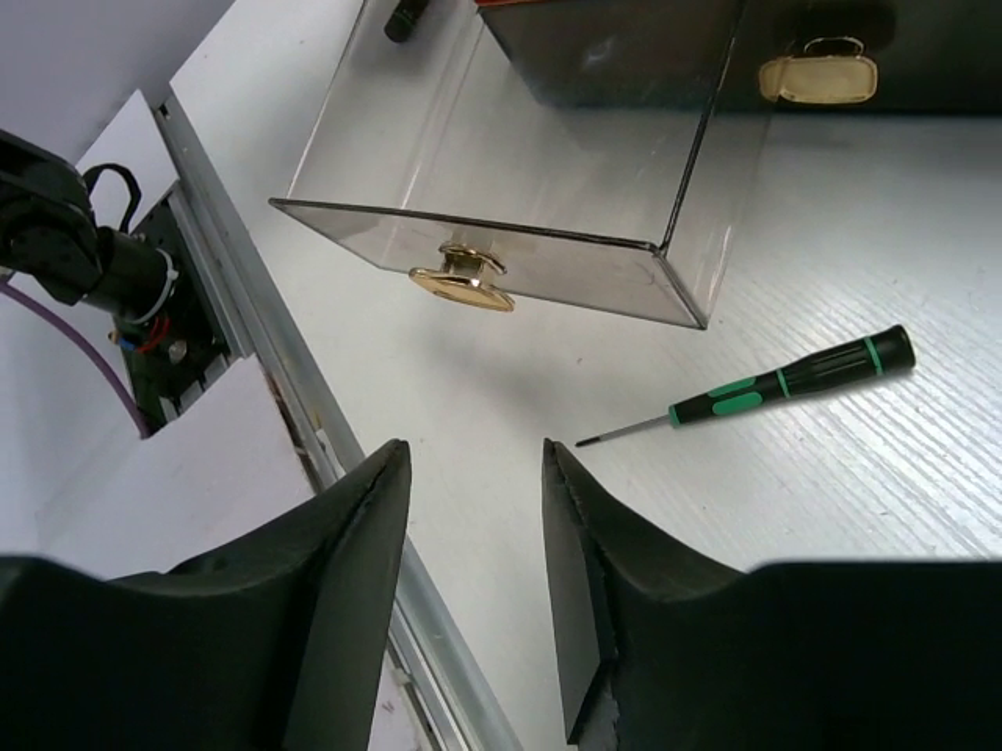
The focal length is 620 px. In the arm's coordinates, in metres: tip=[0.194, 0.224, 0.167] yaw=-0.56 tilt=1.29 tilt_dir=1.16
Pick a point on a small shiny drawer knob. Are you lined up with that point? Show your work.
Small shiny drawer knob: pixel (830, 74)
Going straight down, the gripper lands at: (646, 530)
Offset right in the image ≈ 0.106 m
Offset up in the image ≈ 0.170 m
Image right, in the arm's axes = (cos(yaw), sin(yaw)) = (cos(-0.56), sin(-0.56)) = (0.847, -0.531)
Image up, in the arm's axes = (-sin(yaw), cos(yaw)) = (0.531, 0.847)
Move = offset right × image right + offset up × image up = 0.106 × (0.847, -0.531) + 0.170 × (0.531, 0.847) = (0.180, 0.088) m
Target = tip + move = (0.194, 0.224) + (0.180, 0.088) = (0.374, 0.312) m
Length of the move = √(0.180² + 0.088²) = 0.200 m
Lined up (within 0.02 m)? 0.200 ≥ 0.02, so no
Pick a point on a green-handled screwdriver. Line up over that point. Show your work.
Green-handled screwdriver: pixel (874, 355)
Going straight down, the gripper lands at: (646, 530)
Offset right in the image ≈ 0.101 m
Offset up in the image ≈ 0.059 m
Image right, in the arm's axes = (cos(yaw), sin(yaw)) = (cos(-0.56), sin(-0.56)) = (0.847, -0.531)
Image up, in the arm's axes = (-sin(yaw), cos(yaw)) = (0.531, 0.847)
Move = offset right × image right + offset up × image up = 0.101 × (0.847, -0.531) + 0.059 × (0.531, 0.847) = (0.117, -0.004) m
Target = tip + move = (0.194, 0.224) + (0.117, -0.004) = (0.311, 0.220) m
Length of the move = √(0.117² + (-0.004)²) = 0.117 m
Already lined up (within 0.02 m)? 0.117 ≥ 0.02, so no
